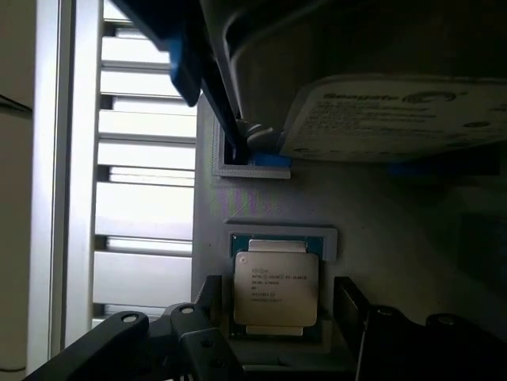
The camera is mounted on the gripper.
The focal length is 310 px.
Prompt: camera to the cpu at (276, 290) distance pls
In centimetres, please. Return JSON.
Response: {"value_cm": 15.1}

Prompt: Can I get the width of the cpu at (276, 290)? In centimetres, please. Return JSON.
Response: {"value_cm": 4.1}

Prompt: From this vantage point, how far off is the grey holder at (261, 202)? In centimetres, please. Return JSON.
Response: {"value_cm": 16.4}

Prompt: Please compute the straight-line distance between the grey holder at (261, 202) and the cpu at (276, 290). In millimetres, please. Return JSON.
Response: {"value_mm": 45}

